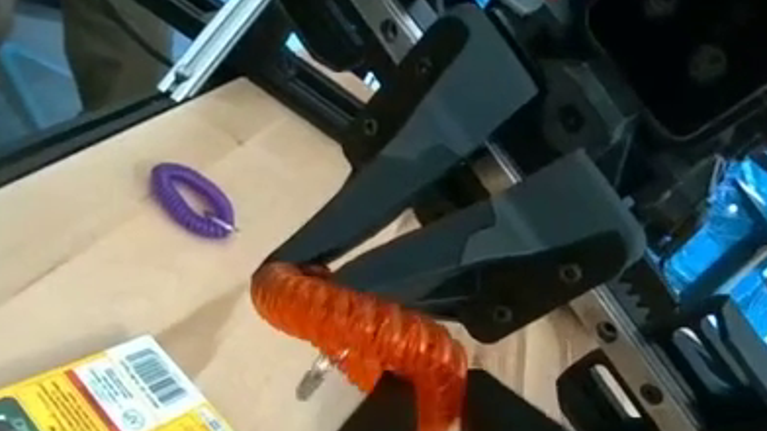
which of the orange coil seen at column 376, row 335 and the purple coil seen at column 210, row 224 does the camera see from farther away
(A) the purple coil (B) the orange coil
A

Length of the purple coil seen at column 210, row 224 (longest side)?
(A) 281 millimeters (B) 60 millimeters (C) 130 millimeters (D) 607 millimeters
B

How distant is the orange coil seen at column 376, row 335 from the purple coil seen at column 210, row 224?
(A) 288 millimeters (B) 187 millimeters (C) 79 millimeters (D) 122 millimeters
A

